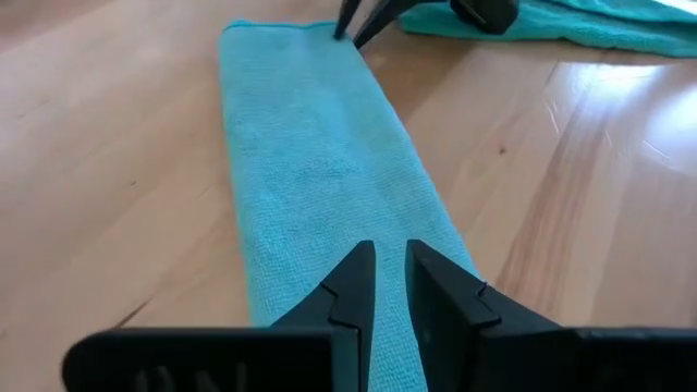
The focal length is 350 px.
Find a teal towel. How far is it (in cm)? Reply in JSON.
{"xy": [332, 185], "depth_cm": 20.3}
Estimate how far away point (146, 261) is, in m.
0.177
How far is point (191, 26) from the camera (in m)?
0.293
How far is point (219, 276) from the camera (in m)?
0.175
